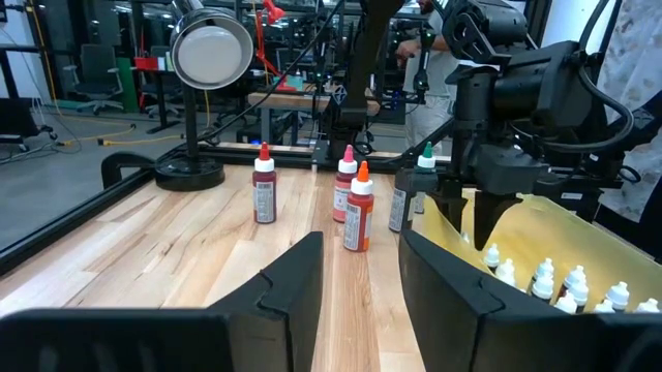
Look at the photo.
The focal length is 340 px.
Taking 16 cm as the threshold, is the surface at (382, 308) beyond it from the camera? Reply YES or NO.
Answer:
YES
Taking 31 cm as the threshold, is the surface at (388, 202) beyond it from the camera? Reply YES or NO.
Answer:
YES
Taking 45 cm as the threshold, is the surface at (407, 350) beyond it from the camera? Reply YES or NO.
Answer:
NO
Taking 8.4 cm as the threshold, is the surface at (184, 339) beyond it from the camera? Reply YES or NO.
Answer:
NO
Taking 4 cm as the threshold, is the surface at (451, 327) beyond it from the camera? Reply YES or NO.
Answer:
YES
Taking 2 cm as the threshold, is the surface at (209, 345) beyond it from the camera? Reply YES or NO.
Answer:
YES
